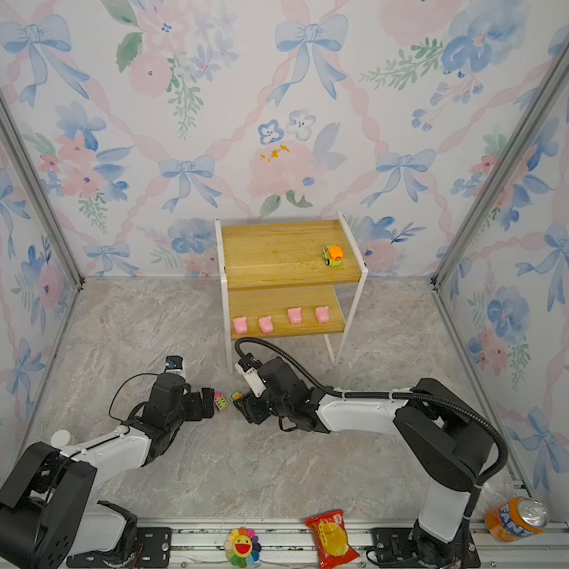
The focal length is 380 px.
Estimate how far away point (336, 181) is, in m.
0.994
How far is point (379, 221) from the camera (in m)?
1.094
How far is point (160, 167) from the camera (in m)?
0.972
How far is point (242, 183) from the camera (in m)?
1.010
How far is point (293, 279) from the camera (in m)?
0.767
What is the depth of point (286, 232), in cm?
85.7
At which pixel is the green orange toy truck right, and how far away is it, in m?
(333, 254), 0.767 m
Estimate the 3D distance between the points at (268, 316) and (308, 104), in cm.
49.0
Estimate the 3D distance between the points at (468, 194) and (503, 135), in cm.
16.0
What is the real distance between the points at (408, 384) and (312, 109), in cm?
71.8
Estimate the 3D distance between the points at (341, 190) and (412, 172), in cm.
17.8
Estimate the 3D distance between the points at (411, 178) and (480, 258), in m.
0.312
